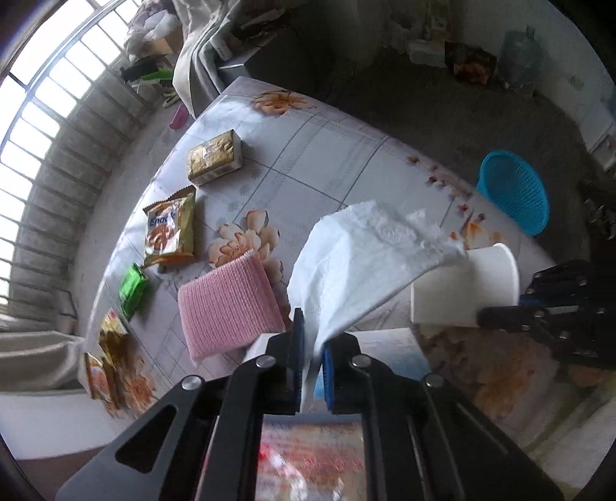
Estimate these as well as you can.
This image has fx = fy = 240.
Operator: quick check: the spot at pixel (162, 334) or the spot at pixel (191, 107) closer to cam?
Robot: spot at pixel (162, 334)
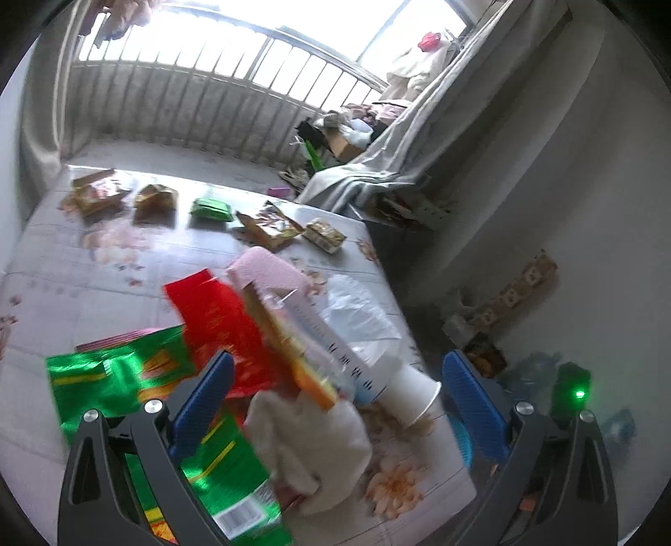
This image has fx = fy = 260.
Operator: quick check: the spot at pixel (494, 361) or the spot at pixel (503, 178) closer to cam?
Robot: spot at pixel (503, 178)
